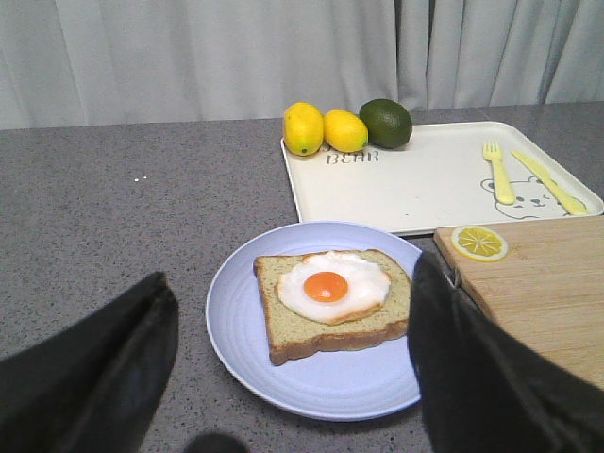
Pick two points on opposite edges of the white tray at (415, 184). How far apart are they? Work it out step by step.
Real size: about 38.0 cm
Edges: (293, 192), (560, 164)
Size in pixels = sqrt((560 - 293)^2 + (192 - 164)^2) = 268 px
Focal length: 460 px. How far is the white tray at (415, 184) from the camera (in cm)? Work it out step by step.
Depth = focal length * real size / size in pixels = 460 * 38.0 / 268 = 65.2 cm
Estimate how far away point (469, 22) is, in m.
0.77
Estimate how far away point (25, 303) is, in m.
0.45
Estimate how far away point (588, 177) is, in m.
0.65
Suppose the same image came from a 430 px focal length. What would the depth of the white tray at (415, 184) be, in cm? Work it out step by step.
Depth = focal length * real size / size in pixels = 430 * 38.0 / 268 = 61.0 cm
